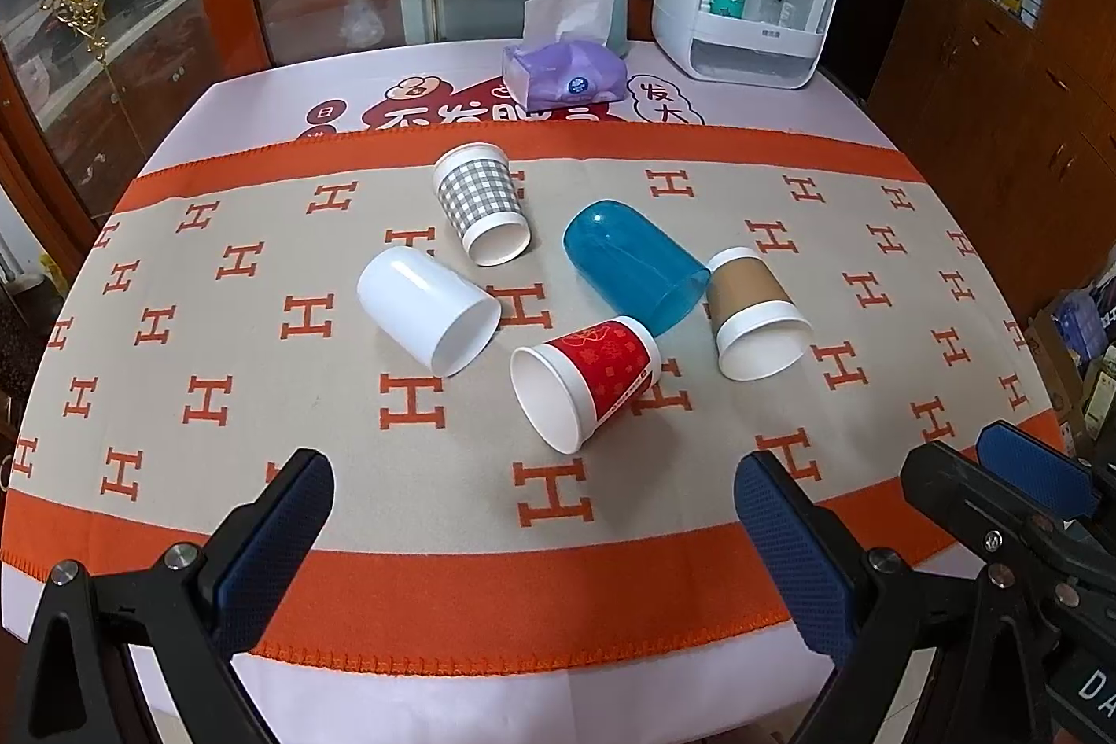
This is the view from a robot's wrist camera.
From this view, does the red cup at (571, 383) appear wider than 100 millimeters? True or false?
False.

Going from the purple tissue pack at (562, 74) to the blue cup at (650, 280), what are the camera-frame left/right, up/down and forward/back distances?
42 millimeters right / 264 millimeters down / 198 millimeters back.

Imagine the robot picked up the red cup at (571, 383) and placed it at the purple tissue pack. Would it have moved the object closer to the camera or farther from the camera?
Farther.

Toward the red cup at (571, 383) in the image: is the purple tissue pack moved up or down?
Down.

